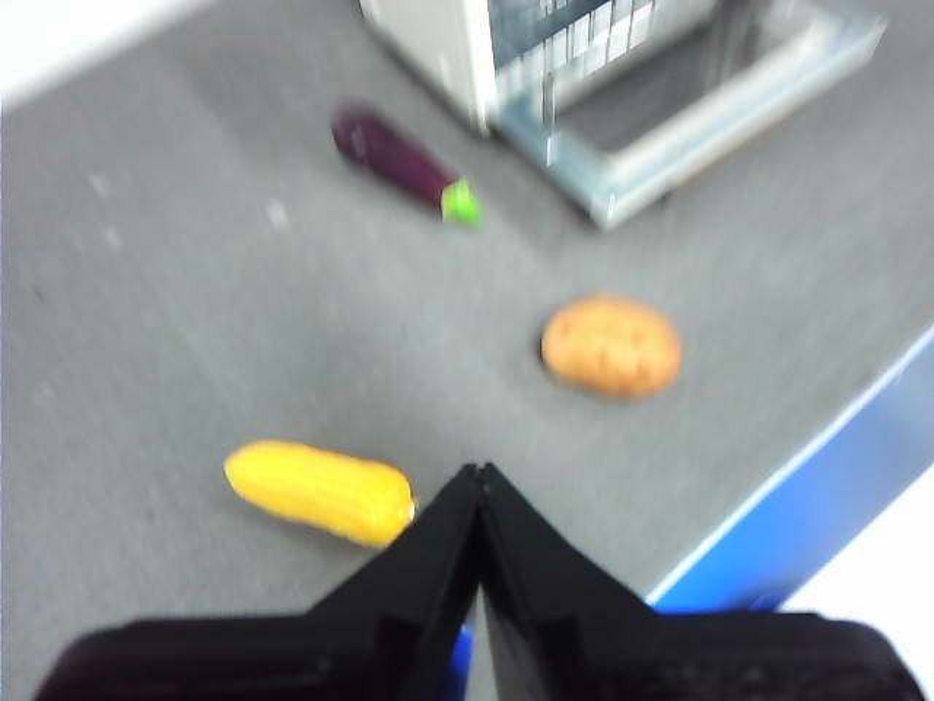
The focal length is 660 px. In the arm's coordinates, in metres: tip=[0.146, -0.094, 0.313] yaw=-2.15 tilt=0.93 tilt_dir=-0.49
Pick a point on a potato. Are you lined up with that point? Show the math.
Potato: pixel (610, 346)
Spot straight below the gripper: (543, 690)
Gap right in the image ≈ 0.057 m
Gap up in the image ≈ 0.194 m
Image right, in the arm's axes = (cos(yaw), sin(yaw)) = (cos(-2.15), sin(-2.15)) = (-0.547, -0.837)
Image up, in the arm's axes = (-sin(yaw), cos(yaw)) = (0.837, -0.547)
Move = gap right × image right + gap up × image up = 0.057 × (-0.547, -0.837) + 0.194 × (0.837, -0.547) = (0.131, -0.154) m
Goal = tip + move = (0.146, -0.094) + (0.131, -0.154) = (0.277, -0.248) m
Distance to move = √(0.131² + (-0.154)²) = 0.202 m
Lined up (within 0.02 m)? 0.202 ≥ 0.02, so no
